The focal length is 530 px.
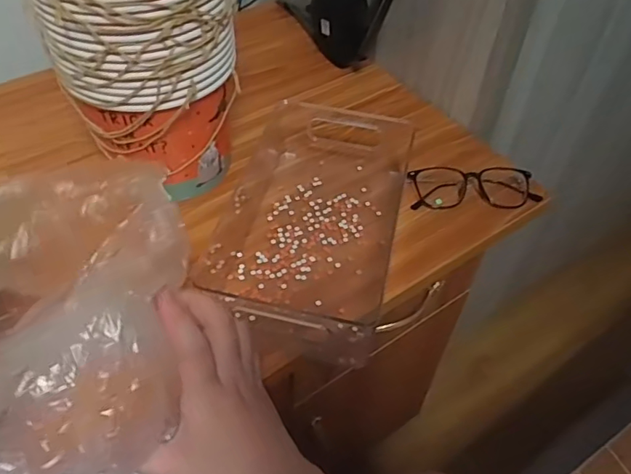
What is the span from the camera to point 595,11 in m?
0.686

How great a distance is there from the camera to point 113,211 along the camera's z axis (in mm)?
315

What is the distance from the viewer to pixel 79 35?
1.358ft

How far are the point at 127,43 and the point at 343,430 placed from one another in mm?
760

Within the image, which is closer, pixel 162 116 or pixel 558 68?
pixel 162 116

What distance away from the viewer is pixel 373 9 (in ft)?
2.100

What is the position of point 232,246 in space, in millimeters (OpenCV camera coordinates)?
(-82, 10, 524)

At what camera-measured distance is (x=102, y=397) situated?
264 millimetres

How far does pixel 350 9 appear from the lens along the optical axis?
673mm

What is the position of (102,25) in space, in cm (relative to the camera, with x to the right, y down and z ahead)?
(-16.1, -16.0, 40.1)

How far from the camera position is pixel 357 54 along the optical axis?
701 millimetres

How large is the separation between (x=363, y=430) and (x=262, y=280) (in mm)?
597

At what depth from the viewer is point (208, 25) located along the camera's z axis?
0.443 metres

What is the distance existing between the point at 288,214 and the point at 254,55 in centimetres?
36.2

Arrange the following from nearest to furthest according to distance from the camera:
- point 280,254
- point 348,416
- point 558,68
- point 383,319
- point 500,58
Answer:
1. point 280,254
2. point 500,58
3. point 383,319
4. point 558,68
5. point 348,416

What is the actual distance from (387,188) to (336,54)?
248 mm

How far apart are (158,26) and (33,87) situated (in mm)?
332

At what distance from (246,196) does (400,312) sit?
237 mm

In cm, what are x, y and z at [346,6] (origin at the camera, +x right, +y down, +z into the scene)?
(4.0, -29.5, 68.0)

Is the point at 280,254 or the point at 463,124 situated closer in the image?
the point at 280,254

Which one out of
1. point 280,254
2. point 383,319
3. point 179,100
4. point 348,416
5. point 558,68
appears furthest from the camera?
point 348,416

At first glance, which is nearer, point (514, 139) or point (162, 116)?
point (162, 116)

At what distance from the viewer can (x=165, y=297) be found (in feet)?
1.066
